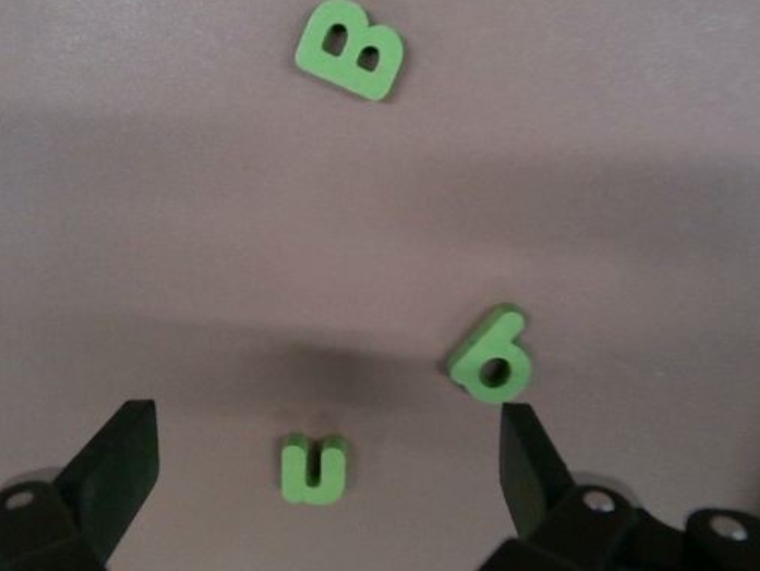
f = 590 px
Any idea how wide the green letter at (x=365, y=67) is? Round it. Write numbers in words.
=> two centimetres
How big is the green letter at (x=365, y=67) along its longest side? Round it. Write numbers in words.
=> three centimetres
